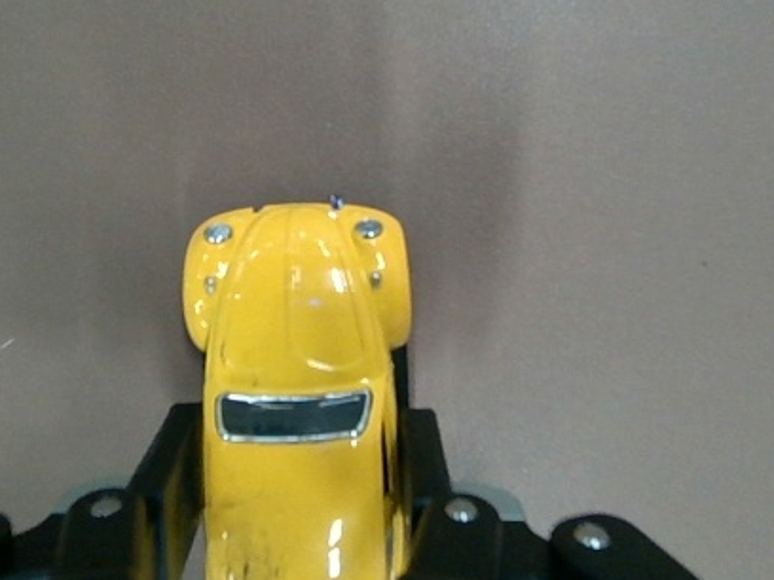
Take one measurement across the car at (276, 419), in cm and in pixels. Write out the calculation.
Real size ≈ 3.6 cm
Endpoints: (204, 424), (397, 412)
Size in the image = √((397 − 204)² + (424 − 412)²) = 193 px
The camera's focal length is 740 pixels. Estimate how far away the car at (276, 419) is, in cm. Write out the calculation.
Depth = focal length × real size ÷ size in the image = 740 × 3.6 ÷ 193 = 13.8 cm
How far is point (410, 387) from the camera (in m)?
0.166
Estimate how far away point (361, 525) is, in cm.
13.3
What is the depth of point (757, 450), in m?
0.166
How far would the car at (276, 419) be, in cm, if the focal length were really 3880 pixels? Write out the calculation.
Depth = focal length × real size ÷ size in the image = 3880 × 3.6 ÷ 193 = 72.4 cm
